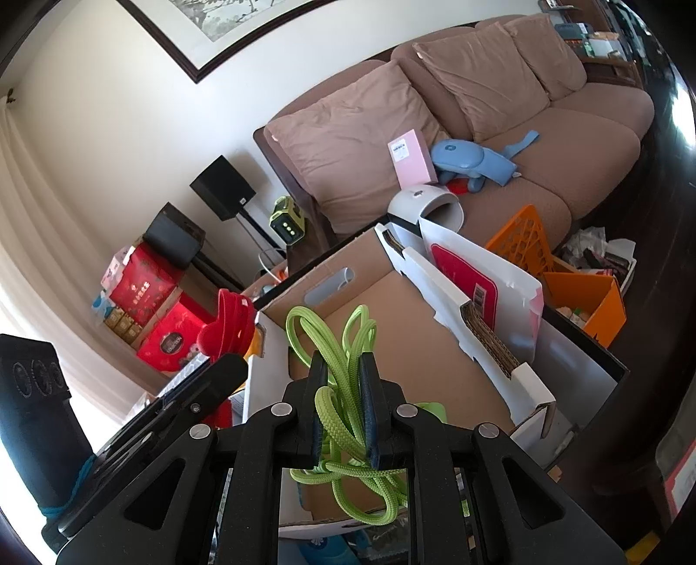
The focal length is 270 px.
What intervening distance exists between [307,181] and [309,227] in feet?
0.908

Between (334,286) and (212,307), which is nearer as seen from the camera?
(334,286)

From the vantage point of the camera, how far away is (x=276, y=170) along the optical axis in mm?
1019

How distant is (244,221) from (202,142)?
424 millimetres

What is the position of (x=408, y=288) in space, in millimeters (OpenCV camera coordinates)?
(72, 0, 278)

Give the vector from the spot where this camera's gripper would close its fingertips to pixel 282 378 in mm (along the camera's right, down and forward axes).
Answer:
(-61, 55, 130)

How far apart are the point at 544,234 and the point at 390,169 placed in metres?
0.494

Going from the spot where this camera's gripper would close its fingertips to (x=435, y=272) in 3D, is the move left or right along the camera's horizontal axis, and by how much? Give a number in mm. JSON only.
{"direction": "right", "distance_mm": 65}

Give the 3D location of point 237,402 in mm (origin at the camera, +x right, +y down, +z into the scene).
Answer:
(-104, 115, 241)

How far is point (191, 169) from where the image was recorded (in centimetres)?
97.3

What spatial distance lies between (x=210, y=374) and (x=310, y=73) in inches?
48.45

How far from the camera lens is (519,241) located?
18.34 inches

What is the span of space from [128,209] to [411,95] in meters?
1.321

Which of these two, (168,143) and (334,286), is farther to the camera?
(168,143)

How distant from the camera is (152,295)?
31.85 inches

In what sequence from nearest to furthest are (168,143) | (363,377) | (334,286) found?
(363,377) → (334,286) → (168,143)

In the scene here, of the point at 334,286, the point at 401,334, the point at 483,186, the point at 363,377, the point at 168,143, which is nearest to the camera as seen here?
the point at 363,377

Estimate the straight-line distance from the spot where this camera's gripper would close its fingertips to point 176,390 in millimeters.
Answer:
103

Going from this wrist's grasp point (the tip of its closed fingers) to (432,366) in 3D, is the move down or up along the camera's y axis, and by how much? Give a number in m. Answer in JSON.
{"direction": "down", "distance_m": 0.025}

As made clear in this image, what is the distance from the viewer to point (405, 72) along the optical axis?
75.4cm

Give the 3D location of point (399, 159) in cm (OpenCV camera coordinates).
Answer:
(17.5, -39.0, 72.7)

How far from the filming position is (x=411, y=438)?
0.068m

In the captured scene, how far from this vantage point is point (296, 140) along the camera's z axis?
31.47 inches

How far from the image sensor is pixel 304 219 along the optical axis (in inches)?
28.18

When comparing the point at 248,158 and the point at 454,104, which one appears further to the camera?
the point at 248,158

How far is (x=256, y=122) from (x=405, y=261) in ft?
3.501

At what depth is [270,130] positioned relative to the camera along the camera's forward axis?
32.44 inches
